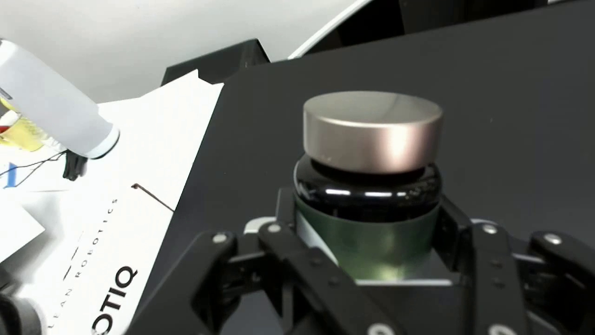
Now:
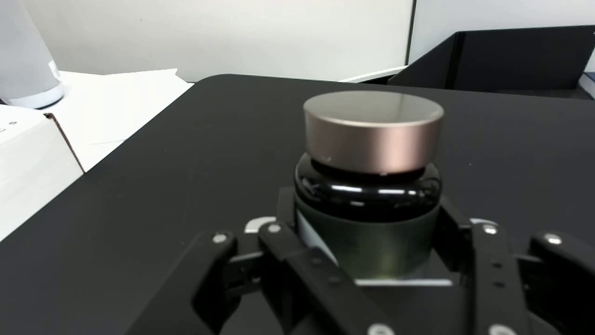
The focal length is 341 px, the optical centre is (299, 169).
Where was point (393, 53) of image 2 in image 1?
out of view
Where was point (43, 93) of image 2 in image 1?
[105, 140]
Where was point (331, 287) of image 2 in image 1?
on the gripper
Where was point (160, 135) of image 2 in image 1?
[214, 157]
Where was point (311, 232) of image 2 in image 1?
moved
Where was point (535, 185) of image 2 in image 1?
[556, 126]
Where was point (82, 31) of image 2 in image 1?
[92, 39]
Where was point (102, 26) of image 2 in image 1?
[106, 28]
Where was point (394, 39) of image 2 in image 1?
out of view
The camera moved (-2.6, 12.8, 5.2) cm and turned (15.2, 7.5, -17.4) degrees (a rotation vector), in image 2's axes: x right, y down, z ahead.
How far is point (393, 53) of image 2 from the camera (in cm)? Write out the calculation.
Same point in image 1: out of view, so can't triangulate
Depth ≈ 125.0 cm
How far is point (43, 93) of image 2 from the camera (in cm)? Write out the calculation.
Same point in image 1: (105, 140)
Lens distortion: small
With the camera's turn undone = (105, 140) rotated by (-15.2, -7.5, 17.4) degrees = (49, 162)
Shift in y = 162 − 93 = 69 px
Pixels from centre = 162 − 169 = -7 px
Depth = (focal length × move down − pixels from centre × move ahead) ÷ shift = (341 × 12.8 − (-7) × 5.2) ÷ 69 = (4364.8 − (-36.4)) ÷ 69 = 4401.2 ÷ 69 = 63.8 cm
